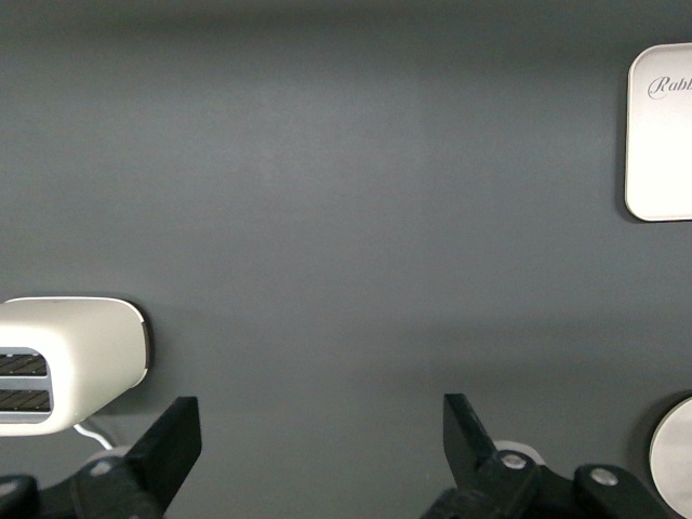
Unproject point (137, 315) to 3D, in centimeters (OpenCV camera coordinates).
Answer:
(-30.4, 7.3, 59.8)

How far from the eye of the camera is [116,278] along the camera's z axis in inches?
24.01

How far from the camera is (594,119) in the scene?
55.0 centimetres

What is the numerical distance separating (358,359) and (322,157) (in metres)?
0.29

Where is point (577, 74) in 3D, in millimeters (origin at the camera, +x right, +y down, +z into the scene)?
(300, -250, 545)

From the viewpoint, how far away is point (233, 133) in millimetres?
578

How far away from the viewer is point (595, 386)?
589mm

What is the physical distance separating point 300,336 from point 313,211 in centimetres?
18.0

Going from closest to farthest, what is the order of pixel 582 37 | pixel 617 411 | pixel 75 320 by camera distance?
pixel 75 320, pixel 582 37, pixel 617 411

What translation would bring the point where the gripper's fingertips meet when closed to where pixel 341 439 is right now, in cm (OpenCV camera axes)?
(-0.2, 19.7, 45.4)

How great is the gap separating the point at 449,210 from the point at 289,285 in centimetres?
24.7

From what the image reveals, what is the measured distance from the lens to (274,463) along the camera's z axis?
24.73 inches

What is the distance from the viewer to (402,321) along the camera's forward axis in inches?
23.37

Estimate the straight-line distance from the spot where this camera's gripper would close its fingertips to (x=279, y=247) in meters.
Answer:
0.45

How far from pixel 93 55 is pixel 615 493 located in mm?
722

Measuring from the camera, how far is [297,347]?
0.61 m

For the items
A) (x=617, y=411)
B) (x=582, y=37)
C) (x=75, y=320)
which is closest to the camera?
(x=75, y=320)

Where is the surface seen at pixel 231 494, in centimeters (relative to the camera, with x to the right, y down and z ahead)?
(-18.0, 35.4, 63.8)

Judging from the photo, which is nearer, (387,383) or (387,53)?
(387,53)

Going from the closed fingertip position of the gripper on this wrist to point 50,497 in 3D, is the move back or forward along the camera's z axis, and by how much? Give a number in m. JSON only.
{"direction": "back", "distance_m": 0.061}

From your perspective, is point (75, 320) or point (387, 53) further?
point (387, 53)

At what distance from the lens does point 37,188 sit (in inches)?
23.67

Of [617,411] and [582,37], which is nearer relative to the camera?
[582,37]

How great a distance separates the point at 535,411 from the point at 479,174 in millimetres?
346

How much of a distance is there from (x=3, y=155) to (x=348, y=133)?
1.632 ft

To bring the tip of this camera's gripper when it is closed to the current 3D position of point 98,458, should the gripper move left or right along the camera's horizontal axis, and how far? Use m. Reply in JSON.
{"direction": "left", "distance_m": 0.056}

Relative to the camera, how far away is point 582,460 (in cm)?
60.1
